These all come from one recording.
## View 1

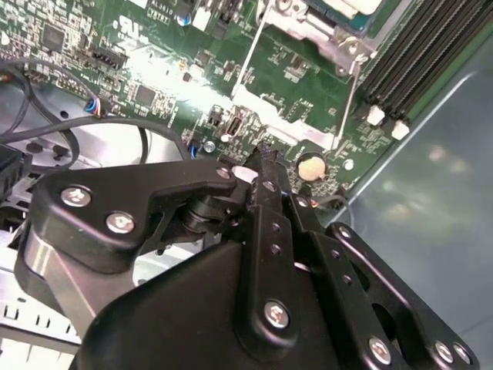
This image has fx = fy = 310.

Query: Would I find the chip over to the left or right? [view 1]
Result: left
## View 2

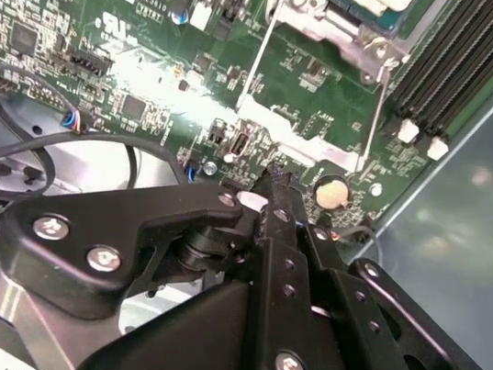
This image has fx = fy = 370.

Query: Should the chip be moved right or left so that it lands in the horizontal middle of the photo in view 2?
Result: right
